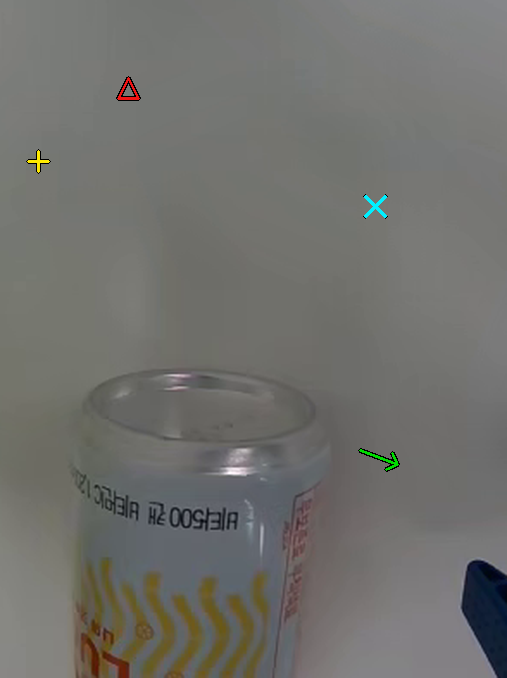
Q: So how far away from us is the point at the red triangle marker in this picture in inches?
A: roughly 6 in
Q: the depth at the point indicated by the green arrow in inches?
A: roughly 6 in
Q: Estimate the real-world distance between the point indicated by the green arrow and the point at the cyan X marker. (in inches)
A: roughly 2 in
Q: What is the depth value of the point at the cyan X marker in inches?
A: roughly 6 in
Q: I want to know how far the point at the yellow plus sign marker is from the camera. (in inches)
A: roughly 6 in
